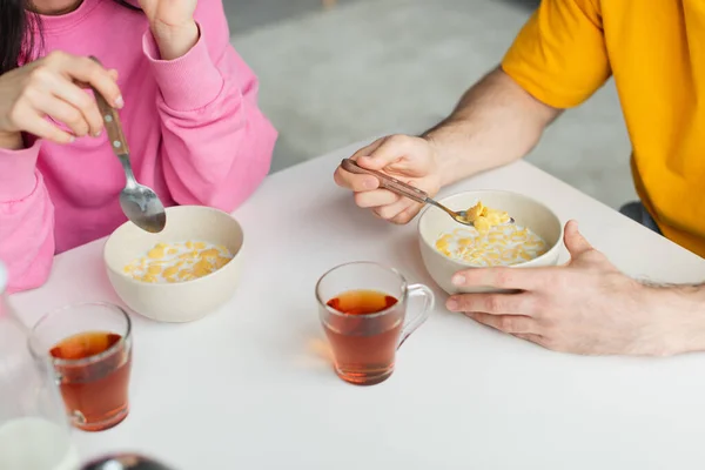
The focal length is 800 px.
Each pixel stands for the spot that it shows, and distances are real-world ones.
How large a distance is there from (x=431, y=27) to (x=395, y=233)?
9.04ft

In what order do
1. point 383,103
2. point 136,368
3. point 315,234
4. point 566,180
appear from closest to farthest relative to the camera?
1. point 136,368
2. point 315,234
3. point 566,180
4. point 383,103

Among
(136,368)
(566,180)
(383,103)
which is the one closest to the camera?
(136,368)

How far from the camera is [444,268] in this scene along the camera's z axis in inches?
38.0

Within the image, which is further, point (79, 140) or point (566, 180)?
point (566, 180)

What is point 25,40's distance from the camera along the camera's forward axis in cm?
119

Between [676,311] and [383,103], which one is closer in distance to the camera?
[676,311]

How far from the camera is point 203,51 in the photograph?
3.74ft

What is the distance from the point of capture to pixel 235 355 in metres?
0.94

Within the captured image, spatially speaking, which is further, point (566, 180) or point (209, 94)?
point (566, 180)

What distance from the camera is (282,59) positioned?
352 centimetres

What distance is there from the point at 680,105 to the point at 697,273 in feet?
1.13

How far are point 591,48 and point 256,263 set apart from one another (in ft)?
2.21

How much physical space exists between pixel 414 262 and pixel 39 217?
1.69ft

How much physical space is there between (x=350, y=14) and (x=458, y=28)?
1.83 ft

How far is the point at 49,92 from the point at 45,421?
419 millimetres

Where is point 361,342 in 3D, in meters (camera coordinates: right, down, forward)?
(0.01, 0.11, 0.86)

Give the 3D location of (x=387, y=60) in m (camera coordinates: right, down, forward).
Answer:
(0.15, -0.75, 3.45)

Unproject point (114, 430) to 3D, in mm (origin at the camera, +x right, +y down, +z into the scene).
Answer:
(-252, 207, 851)

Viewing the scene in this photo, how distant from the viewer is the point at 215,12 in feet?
4.25

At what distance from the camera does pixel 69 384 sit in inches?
31.7

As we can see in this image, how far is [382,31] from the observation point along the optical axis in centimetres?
371

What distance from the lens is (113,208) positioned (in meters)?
1.37
